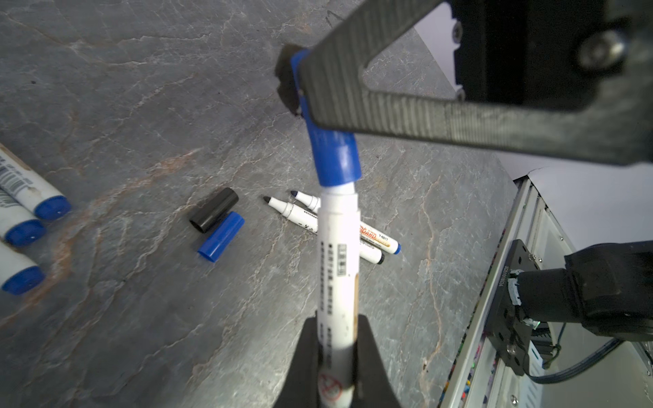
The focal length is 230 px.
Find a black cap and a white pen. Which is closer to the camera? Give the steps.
Black cap: at (213, 210), depth ≈ 16.3 cm
White pen: at (337, 269), depth ≈ 6.2 cm
Compare the depths: 6.2 < 16.3
Closer: white pen
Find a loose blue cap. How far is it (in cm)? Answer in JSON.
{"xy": [220, 236], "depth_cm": 16.0}
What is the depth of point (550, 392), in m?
0.309
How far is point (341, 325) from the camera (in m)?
0.065
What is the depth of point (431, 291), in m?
0.260
